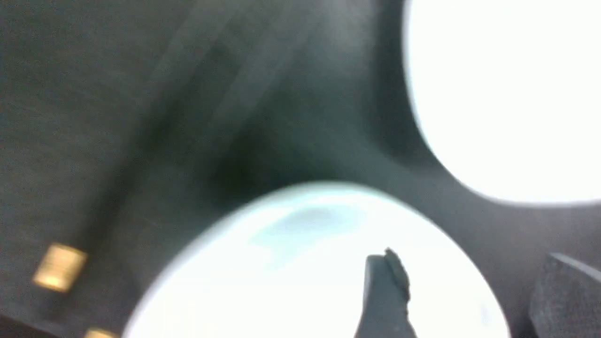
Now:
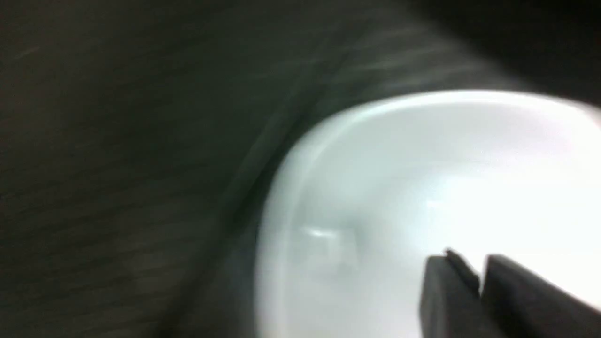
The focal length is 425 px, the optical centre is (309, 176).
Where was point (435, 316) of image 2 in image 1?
on the gripper
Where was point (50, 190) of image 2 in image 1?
out of view
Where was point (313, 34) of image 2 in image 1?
out of view
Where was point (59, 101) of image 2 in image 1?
out of view
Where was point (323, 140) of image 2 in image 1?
out of view
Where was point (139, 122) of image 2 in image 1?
out of view
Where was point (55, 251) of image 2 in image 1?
out of view
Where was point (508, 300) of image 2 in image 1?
on the gripper
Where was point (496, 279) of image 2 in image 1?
on the gripper
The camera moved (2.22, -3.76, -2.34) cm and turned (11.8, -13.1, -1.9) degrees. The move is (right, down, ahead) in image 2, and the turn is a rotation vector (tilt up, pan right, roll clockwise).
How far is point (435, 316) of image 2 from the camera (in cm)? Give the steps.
In image 1: it moves with the camera, so can't triangulate
Depth ≈ 8.8 cm
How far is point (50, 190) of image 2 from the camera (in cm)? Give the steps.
In image 1: out of view, so can't triangulate
Depth ≈ 20.4 cm
